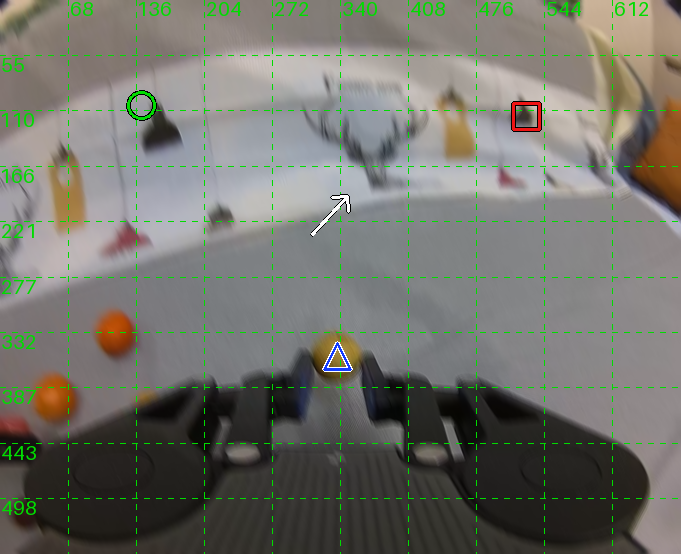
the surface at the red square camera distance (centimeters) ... 47.0
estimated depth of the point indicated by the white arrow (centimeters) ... 40.6
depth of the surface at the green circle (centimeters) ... 32.1
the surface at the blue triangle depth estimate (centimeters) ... 13.2
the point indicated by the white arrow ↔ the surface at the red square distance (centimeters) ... 41.1
